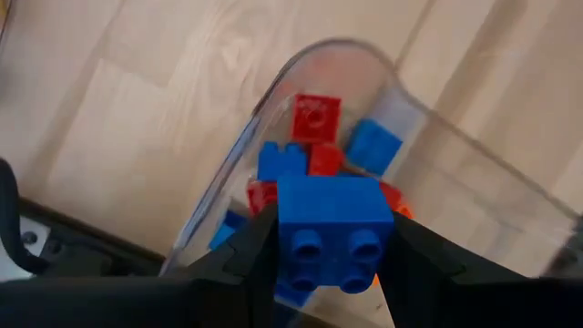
1. Planning a pinch grasp on the blue brick seen at x=337, y=224: how wide is it, in centimetres? Tell me briefly.
Roughly 3.0 cm.
2. how far between the small blue block seen at x=373, y=147 and the blue brick seen at x=337, y=224
Give it in centimetres. Tell me briefly.
~14.7 cm
